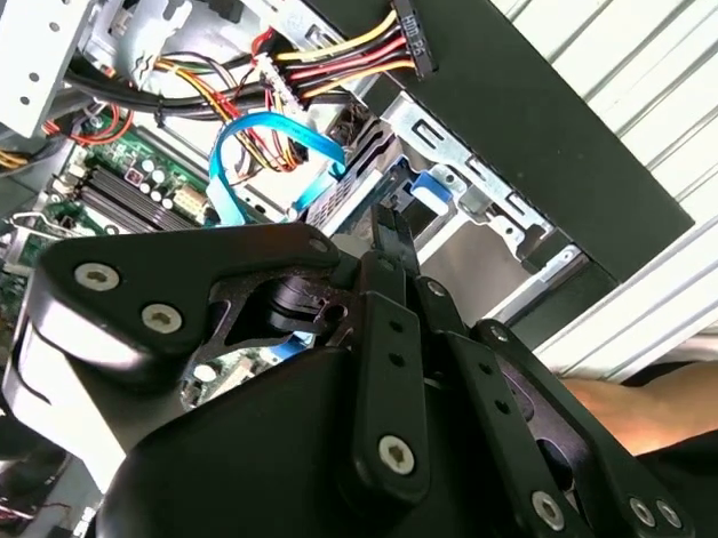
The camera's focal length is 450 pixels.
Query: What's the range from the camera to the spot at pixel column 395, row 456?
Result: 2.6 inches
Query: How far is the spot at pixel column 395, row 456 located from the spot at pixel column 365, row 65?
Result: 4.8 inches
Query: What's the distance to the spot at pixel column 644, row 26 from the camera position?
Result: 11.7 inches
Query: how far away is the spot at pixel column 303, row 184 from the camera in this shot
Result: 13.4 inches
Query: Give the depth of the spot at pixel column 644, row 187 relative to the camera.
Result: 6.6 inches
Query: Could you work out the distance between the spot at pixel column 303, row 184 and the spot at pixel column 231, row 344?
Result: 9.9 inches
